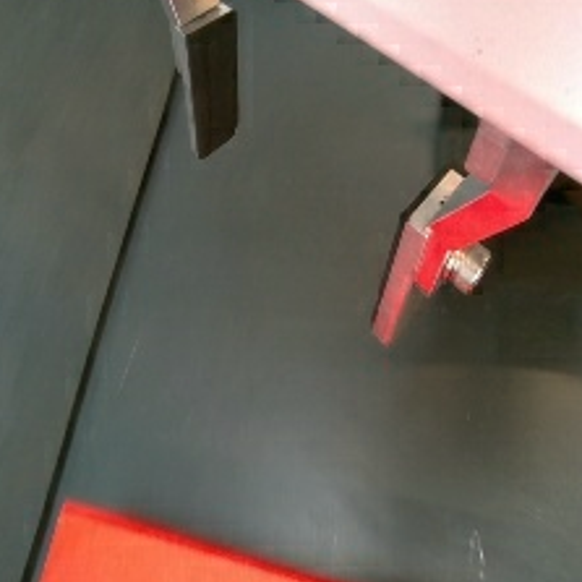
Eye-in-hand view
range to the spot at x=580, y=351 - 206 mm
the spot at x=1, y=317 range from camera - 230 mm
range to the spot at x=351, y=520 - 200 mm
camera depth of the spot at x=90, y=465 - 238 mm
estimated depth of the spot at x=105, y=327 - 269 mm
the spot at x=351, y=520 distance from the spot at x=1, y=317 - 215 mm
